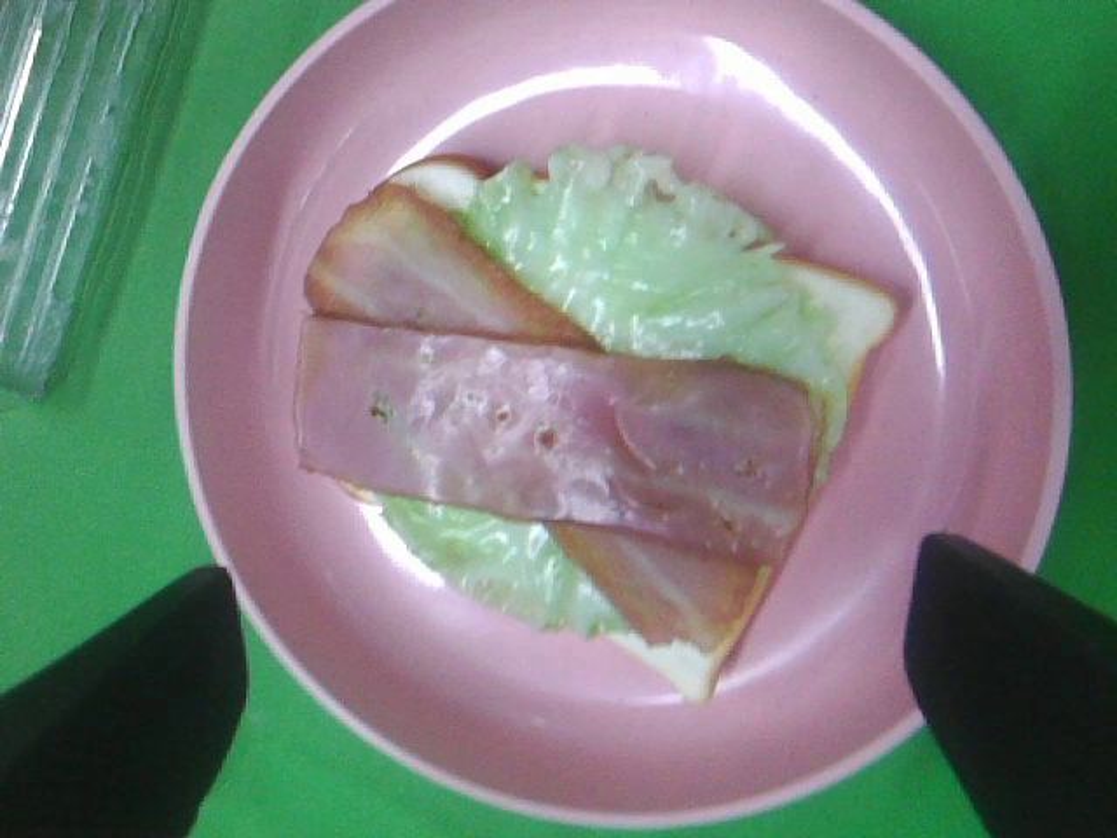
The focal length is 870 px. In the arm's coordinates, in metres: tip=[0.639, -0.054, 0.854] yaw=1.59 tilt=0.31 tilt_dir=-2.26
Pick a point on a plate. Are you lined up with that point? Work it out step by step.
Plate: pixel (796, 105)
Going straight down, the gripper lands at: (633, 471)
Gap right in the image ≈ 0.033 m
Gap up in the image ≈ 0.082 m
Image right, in the arm's axes = (cos(yaw), sin(yaw)) = (cos(1.59), sin(1.59)) = (-0.019, 1.000)
Image up, in the arm's axes = (-sin(yaw), cos(yaw)) = (-1.000, -0.019)
Move = gap right × image right + gap up × image up = 0.033 × (-0.019, 1.000) + 0.082 × (-1.000, -0.019) = (-0.083, 0.031) m
New position = tip + move = (0.639, -0.054) + (-0.083, 0.031) = (0.556, -0.023) m
Length of the move = √((-0.083)² + 0.031²) = 0.089 m
Lined up (within 0.02 m)? 0.089 ≥ 0.02, so no
